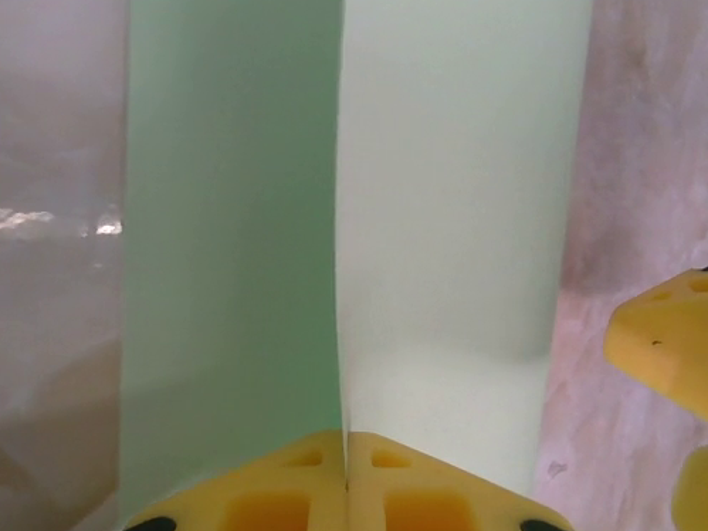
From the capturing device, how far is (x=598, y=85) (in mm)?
187

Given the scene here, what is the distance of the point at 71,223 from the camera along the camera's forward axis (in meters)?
0.080

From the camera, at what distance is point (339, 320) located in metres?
0.118

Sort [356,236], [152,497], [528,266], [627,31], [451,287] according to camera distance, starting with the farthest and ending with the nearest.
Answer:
[627,31], [528,266], [451,287], [356,236], [152,497]

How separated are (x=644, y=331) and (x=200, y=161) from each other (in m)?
0.113

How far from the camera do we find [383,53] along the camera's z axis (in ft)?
0.389

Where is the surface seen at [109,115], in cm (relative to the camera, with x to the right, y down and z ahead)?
(-3.6, -2.2, 8.2)

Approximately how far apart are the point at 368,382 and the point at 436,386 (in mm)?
25

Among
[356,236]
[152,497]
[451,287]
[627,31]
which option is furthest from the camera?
[627,31]

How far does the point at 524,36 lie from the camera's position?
0.507 feet

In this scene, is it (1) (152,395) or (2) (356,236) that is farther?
(2) (356,236)

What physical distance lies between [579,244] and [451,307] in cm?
7.1

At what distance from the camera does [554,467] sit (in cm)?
19.4

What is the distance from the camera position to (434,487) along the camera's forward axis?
72 millimetres

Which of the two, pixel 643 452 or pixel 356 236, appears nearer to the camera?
pixel 356 236

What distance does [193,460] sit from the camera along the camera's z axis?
9.8 cm

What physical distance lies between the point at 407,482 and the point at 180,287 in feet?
0.156

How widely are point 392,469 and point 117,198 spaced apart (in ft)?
0.186

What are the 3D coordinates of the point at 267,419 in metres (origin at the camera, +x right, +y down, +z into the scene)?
(-0.017, 0.030, 0.108)

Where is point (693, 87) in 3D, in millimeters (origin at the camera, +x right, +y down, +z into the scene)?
(154, -81, 252)

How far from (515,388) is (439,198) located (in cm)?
6.9

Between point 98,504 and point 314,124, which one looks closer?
point 98,504

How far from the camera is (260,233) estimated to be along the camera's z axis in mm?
102
